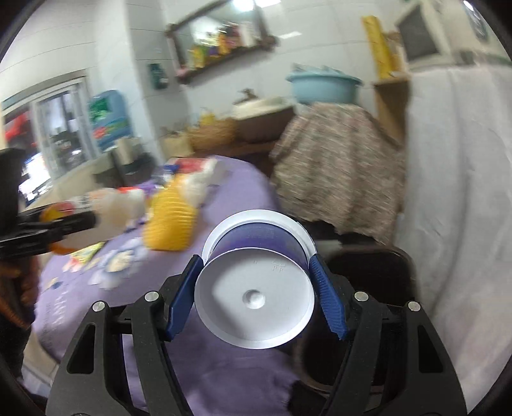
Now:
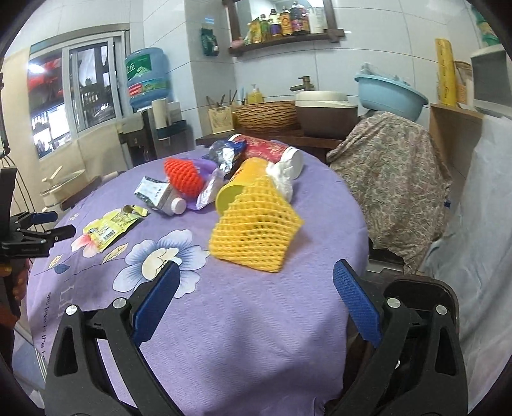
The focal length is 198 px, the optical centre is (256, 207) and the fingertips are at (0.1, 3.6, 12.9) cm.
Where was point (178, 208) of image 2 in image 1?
[132, 223]
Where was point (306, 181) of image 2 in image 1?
[227, 183]
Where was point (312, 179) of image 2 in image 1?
[233, 181]
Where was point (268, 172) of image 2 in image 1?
[185, 182]
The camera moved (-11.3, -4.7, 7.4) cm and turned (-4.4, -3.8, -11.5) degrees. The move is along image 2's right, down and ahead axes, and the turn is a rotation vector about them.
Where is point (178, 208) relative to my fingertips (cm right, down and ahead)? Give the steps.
Match in image 1: (132, 223)
Lens distortion: too large to triangulate
Depth by eye ≈ 31.1 cm
Right of the camera ≈ -13.0 cm
Down from the camera ≈ 0.2 cm
From the fingertips = (right, down, depth) − fingertips = (-13.0, 0.2, 31.1) − (0.1, 3.6, 12.9) = (-13.1, -3.4, 18.2) cm
Between the fingers? no
